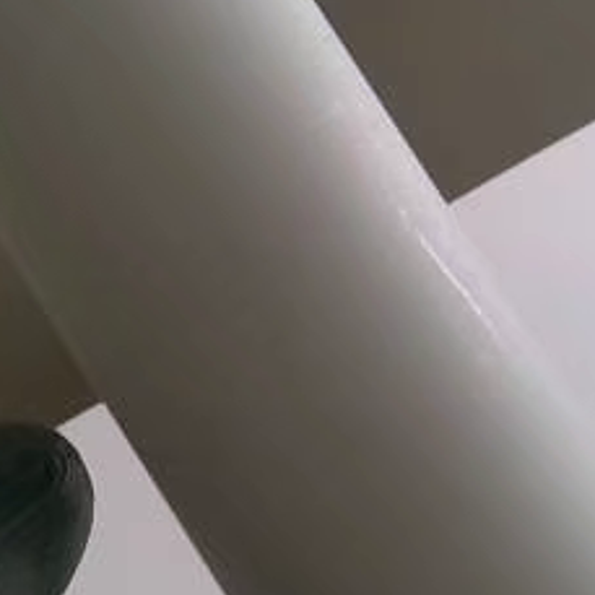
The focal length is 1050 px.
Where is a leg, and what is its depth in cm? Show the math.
Position in the image: (323, 383)
Opposite edges: (142, 459), (461, 257)
Apparent size = sqrt((461 - 142)**2 + (459 - 257)**2) = 378 px
Real size ~ 3.0 cm
Depth = focal length * real size / apparent size = 1050 * 3.0 / 378 = 8.3 cm
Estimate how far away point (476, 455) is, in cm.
7.7
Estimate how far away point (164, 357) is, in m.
0.081
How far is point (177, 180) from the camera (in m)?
0.079
